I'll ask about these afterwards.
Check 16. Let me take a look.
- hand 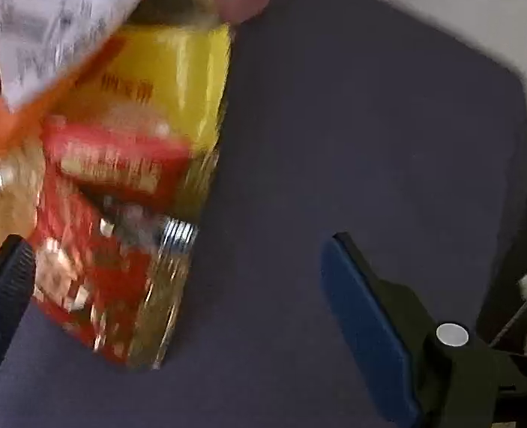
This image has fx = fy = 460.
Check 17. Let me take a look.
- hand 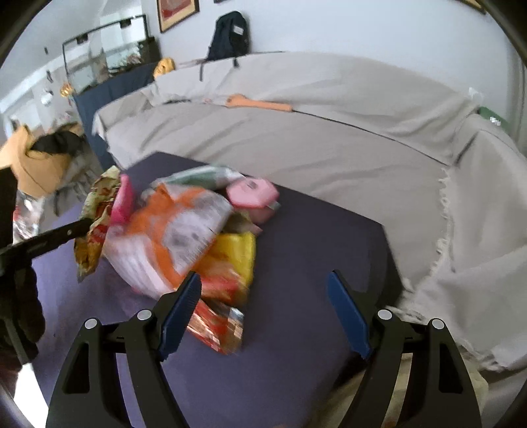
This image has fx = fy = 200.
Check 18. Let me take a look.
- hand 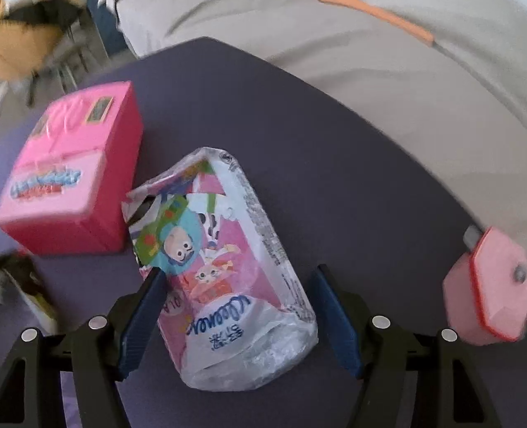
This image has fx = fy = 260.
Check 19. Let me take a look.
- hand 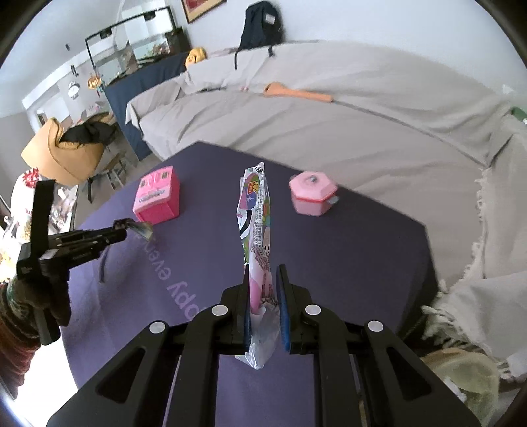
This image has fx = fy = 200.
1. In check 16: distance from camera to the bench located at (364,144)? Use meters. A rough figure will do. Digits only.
0.20
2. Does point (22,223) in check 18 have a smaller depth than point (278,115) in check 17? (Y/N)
Y.
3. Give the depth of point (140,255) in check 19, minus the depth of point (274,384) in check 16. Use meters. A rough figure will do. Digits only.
0.14
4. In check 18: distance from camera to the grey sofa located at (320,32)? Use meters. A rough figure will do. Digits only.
0.38
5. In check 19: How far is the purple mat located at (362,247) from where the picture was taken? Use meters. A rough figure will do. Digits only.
0.24
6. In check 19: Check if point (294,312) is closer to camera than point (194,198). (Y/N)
Y.
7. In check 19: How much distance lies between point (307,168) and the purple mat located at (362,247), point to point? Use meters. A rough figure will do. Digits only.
0.23
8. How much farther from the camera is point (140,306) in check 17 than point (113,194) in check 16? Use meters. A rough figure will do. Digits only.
0.06
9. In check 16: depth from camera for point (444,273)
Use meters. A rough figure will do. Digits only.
0.17
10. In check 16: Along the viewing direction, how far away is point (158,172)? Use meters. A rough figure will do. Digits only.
0.13
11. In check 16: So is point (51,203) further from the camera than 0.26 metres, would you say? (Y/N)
N.
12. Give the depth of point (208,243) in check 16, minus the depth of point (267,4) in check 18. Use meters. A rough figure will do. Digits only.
-0.39
